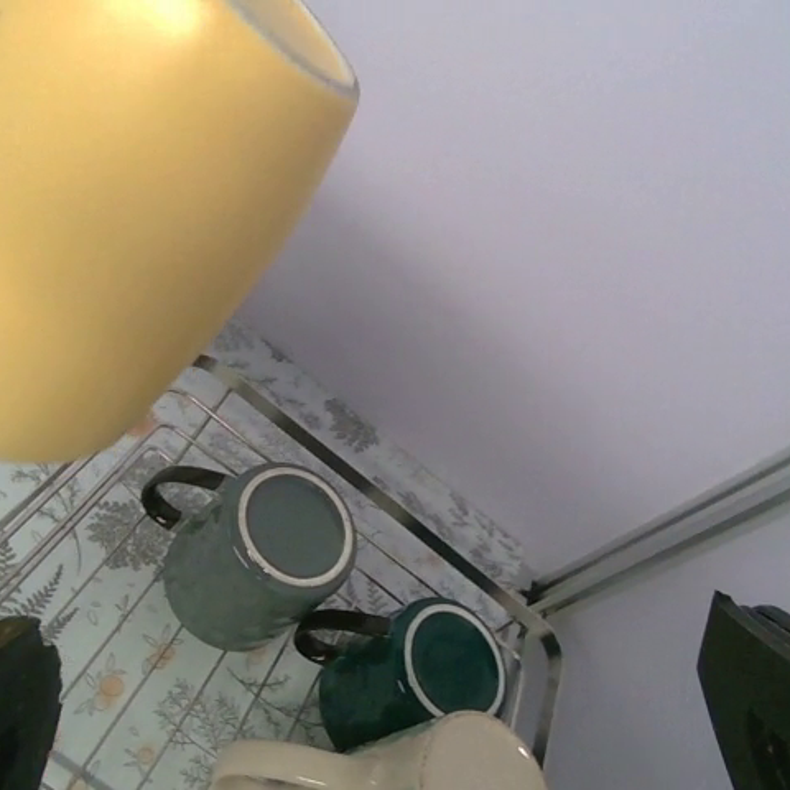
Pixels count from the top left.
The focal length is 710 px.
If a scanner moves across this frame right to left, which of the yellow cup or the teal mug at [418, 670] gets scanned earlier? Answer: The teal mug
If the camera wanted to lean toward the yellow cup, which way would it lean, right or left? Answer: Left
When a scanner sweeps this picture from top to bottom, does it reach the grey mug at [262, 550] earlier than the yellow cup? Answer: No
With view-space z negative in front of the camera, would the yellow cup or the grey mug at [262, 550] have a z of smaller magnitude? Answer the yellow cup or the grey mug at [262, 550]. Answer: The yellow cup
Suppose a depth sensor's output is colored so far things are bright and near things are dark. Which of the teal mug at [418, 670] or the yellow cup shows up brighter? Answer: The teal mug
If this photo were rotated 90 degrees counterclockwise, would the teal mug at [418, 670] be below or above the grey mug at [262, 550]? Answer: Above
